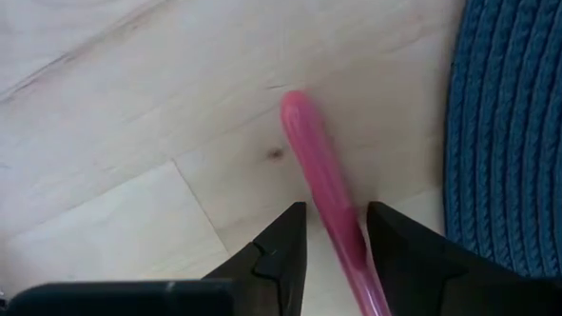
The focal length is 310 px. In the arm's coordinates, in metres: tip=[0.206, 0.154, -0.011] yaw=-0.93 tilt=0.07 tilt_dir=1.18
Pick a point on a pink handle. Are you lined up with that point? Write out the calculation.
Pink handle: pixel (323, 178)
Where the gripper would land: (335, 212)
Offset right in the image ≈ -0.004 m
Offset up in the image ≈ 0.014 m
Image right, in the arm's axes = (cos(yaw), sin(yaw)) = (cos(-0.93), sin(-0.93)) = (0.598, -0.802)
Image up, in the arm's axes = (-sin(yaw), cos(yaw)) = (0.802, 0.598)
Move = offset right * image right + offset up * image up = -0.004 * (0.598, -0.802) + 0.014 * (0.802, 0.598) = (0.009, 0.012) m
Goal = tip + move = (0.206, 0.154) + (0.009, 0.012) = (0.215, 0.166) m
Length of the move = sqrt(0.009^2 + 0.012^2) = 0.015 m
Lined up (within 0.02 m)? 0.015 < 0.02, so yes
